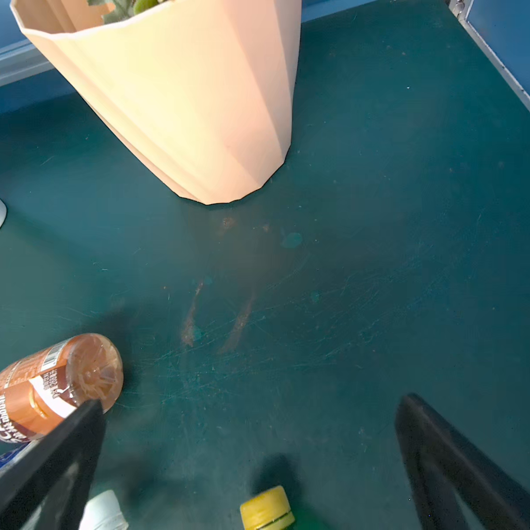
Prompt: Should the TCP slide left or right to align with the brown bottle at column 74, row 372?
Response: The answer is left.

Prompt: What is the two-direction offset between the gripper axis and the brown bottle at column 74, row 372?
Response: You'd move 4.3 inches left and 2.9 inches down.

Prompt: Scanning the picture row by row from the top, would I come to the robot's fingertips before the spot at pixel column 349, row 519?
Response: Yes.

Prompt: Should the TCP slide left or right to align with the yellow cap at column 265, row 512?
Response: The answer is right.

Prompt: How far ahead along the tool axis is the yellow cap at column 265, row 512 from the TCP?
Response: 1.1 inches in the pointing direction.

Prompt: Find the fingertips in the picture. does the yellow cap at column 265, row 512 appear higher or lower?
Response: The yellow cap at column 265, row 512 is lower in the picture.

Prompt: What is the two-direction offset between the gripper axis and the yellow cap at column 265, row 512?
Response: Move 0.7 inches right and 4.7 inches down.

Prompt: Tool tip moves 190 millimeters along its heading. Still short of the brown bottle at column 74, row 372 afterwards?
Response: no

